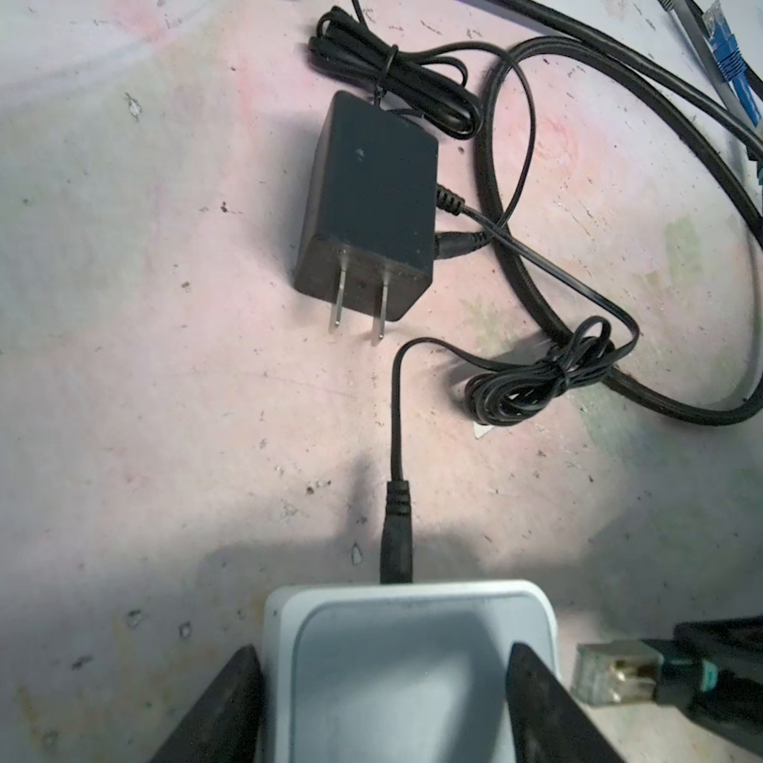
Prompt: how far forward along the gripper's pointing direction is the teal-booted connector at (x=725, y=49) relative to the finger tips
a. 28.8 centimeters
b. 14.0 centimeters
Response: a

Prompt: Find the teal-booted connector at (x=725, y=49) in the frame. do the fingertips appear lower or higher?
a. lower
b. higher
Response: a

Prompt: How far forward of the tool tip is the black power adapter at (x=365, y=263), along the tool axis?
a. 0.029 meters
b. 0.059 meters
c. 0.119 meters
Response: b

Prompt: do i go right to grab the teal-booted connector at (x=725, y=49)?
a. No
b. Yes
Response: b

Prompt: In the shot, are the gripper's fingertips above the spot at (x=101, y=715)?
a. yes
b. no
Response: a

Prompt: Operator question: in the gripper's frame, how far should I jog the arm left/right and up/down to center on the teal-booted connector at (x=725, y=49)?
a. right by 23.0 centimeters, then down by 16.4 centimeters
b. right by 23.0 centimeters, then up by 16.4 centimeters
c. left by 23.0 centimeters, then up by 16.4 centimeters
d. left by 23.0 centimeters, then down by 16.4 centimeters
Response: b

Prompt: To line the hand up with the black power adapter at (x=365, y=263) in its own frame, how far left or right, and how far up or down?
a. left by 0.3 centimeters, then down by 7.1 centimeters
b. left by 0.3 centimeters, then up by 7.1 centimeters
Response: b

